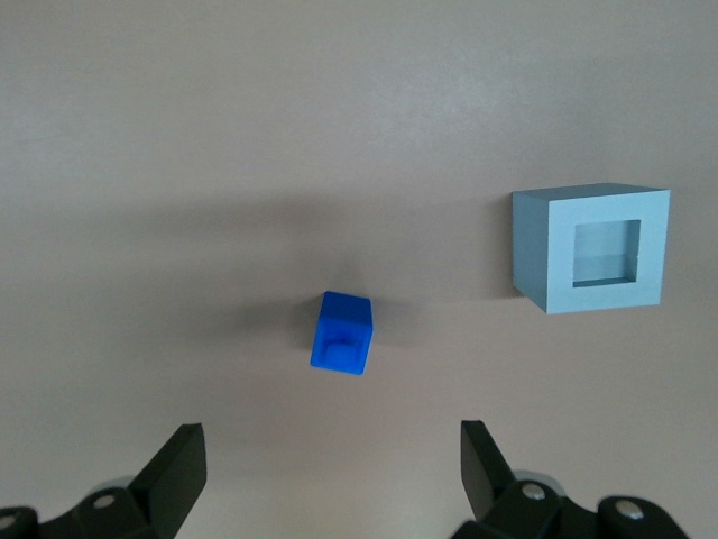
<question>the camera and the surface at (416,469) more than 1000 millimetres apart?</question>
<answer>no</answer>
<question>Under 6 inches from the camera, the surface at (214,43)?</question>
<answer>no</answer>
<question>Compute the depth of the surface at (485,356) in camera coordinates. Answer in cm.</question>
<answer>43.8 centimetres</answer>
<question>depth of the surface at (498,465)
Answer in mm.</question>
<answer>111 millimetres</answer>
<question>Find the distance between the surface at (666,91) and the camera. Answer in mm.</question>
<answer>374 millimetres</answer>
